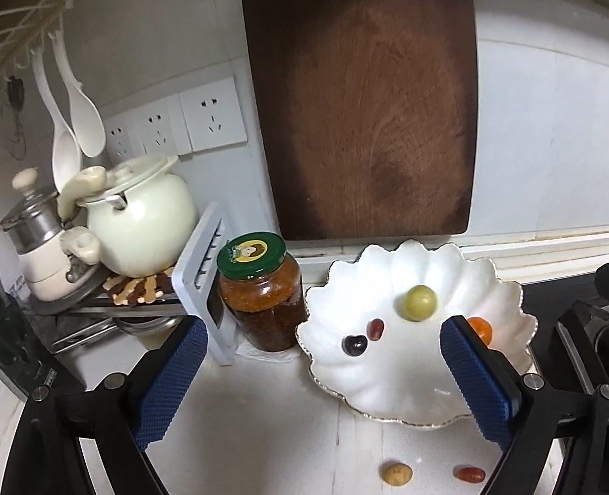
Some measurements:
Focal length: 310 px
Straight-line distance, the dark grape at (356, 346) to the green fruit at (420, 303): 10 cm.
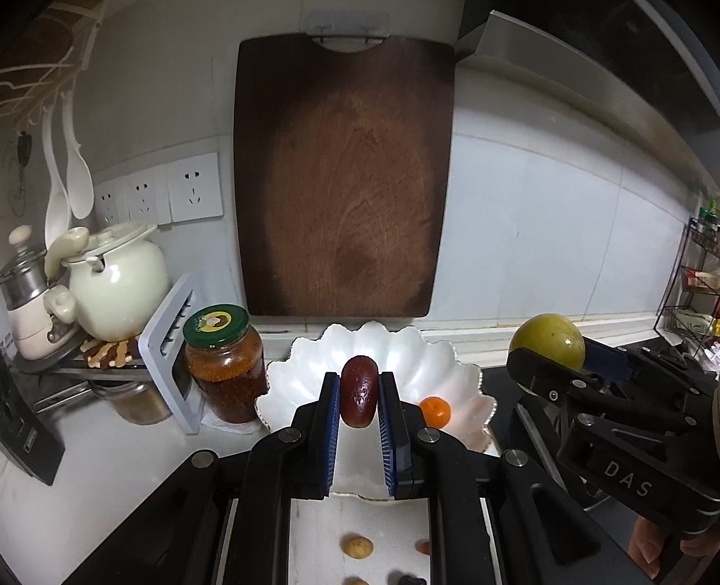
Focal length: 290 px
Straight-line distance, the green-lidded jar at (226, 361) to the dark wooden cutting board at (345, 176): 26 cm.
